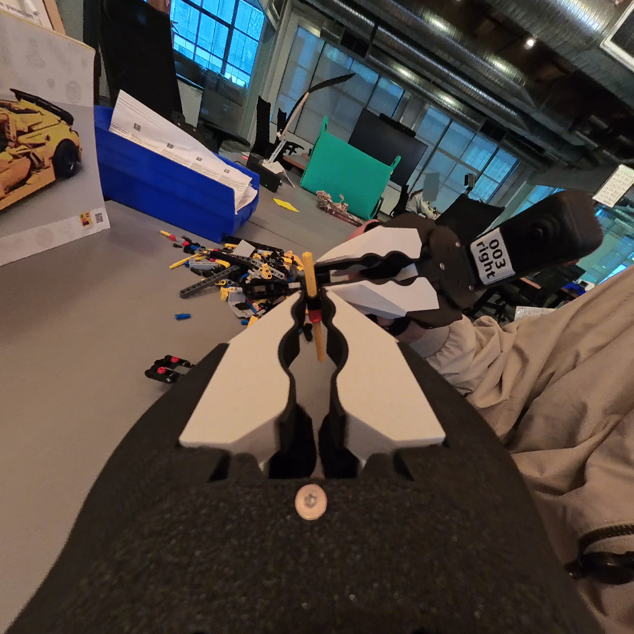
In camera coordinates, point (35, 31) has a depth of 22 centimetres.
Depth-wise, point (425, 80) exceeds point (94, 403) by 469 centimetres.
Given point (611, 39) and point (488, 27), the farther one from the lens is point (488, 27).
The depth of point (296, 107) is 120 centimetres.
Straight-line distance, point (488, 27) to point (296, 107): 439 centimetres.
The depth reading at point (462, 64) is 397 centimetres.
